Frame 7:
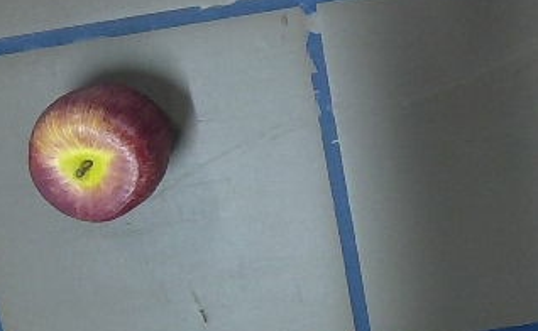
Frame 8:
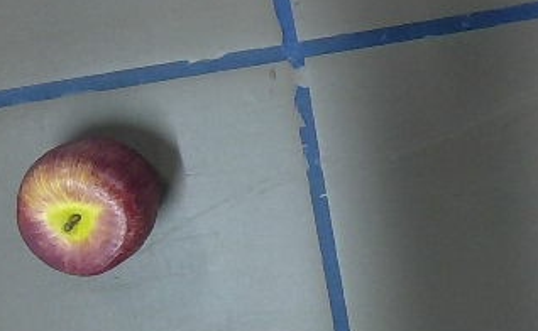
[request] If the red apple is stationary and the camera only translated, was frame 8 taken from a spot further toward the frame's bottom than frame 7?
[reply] no
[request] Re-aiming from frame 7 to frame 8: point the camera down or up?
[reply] up
